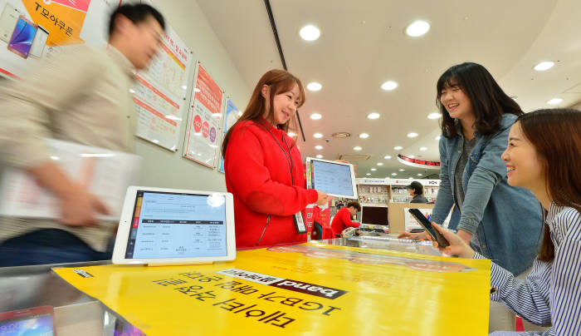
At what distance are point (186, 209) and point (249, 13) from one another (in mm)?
2293

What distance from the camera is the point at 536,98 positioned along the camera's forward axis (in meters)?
4.16

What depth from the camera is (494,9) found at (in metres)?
2.30

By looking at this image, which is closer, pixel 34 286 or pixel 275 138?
pixel 34 286

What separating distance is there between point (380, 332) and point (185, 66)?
2.15 meters

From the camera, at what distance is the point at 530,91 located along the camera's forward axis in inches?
154

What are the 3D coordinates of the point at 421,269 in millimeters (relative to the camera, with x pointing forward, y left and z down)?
(601, -320, 249)

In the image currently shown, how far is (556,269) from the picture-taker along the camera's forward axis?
1.83ft

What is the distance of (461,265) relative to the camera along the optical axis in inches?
26.4

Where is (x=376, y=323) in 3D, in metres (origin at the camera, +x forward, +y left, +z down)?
(0.28, -0.10, 0.18)

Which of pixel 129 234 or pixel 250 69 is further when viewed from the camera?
pixel 250 69

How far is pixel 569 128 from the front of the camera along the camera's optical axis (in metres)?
0.68

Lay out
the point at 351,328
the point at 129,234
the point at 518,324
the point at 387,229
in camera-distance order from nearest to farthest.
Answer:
1. the point at 351,328
2. the point at 129,234
3. the point at 518,324
4. the point at 387,229

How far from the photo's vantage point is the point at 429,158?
8977mm

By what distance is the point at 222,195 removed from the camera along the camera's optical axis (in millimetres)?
747

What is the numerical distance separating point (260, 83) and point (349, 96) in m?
3.09

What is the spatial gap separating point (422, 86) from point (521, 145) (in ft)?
11.1

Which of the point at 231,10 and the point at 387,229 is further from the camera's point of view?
the point at 387,229

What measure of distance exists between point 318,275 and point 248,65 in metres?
3.10

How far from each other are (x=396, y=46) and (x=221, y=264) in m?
3.06

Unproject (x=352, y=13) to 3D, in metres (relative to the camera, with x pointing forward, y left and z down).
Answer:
(2.34, -0.59, -1.47)

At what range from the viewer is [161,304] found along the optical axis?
0.32 metres

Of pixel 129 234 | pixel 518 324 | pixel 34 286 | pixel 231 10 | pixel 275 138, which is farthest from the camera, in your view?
pixel 231 10
